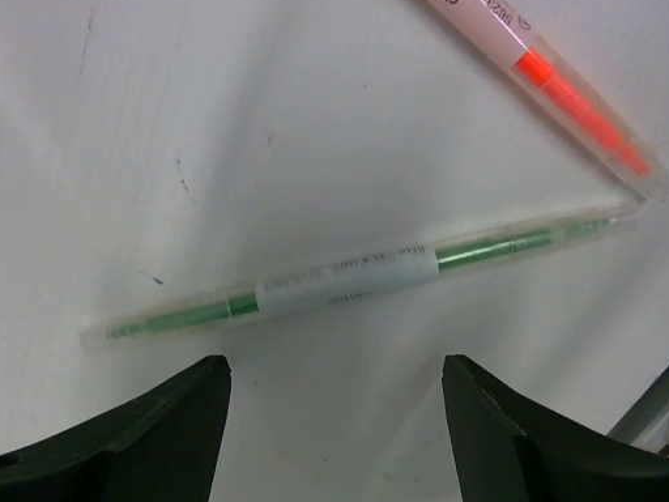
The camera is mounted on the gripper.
In this shot, the vertical image direction of the green pen at pixel (353, 279) with respect to the orange pen at pixel (484, 16) is down.
Sideways direction for the orange pen at pixel (484, 16) to reach alignment with the gripper, in image terms: left.
For the green pen at pixel (353, 279) to get to the orange pen at pixel (484, 16), it must be dragged across the image to the right.
